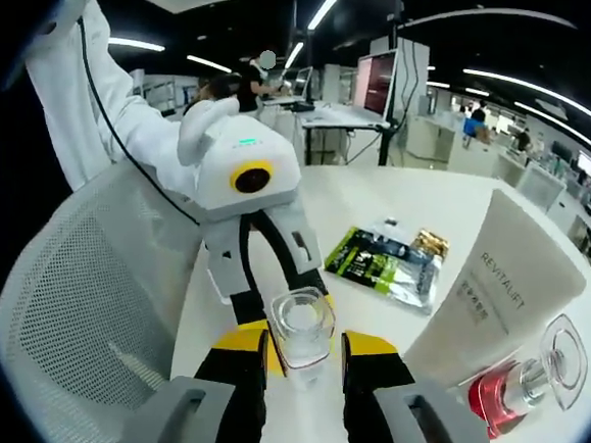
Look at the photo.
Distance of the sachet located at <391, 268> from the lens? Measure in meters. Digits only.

0.271

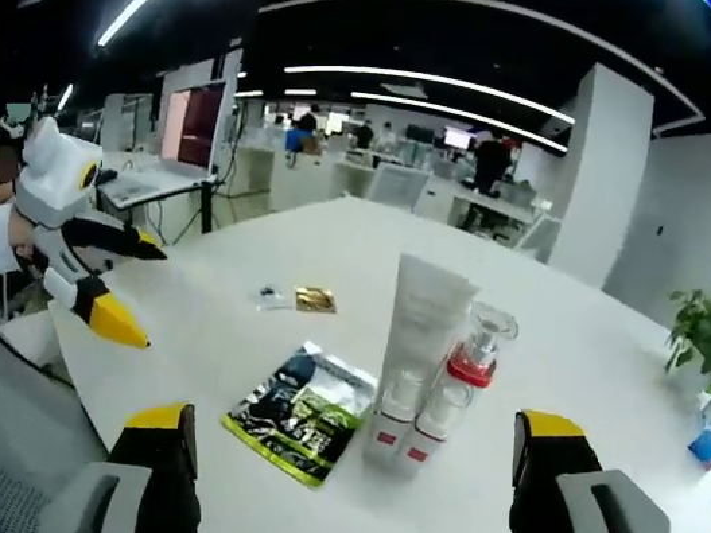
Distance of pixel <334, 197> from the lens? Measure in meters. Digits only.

2.792

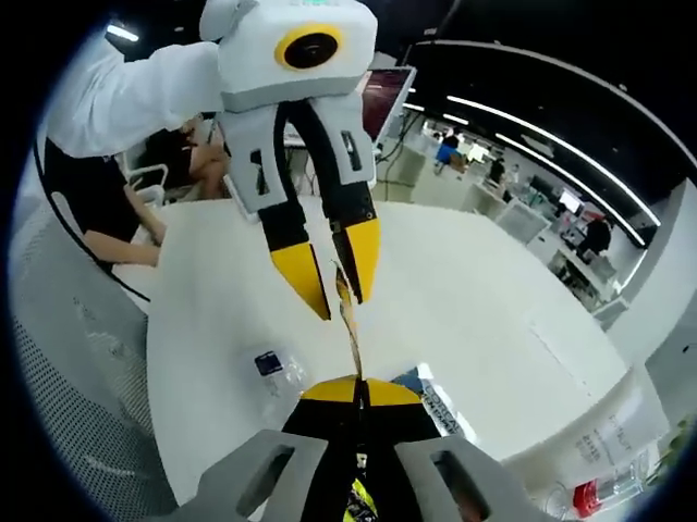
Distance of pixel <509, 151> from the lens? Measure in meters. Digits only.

3.564

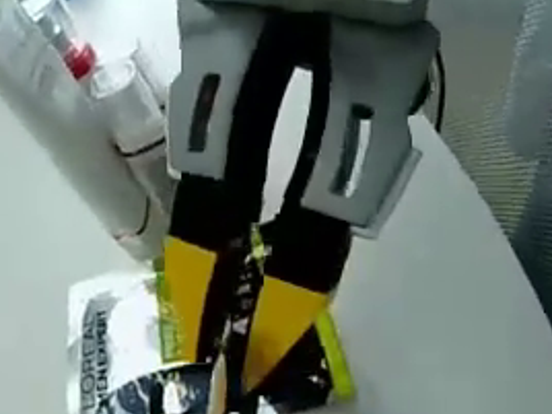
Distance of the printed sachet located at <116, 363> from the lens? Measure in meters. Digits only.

0.227

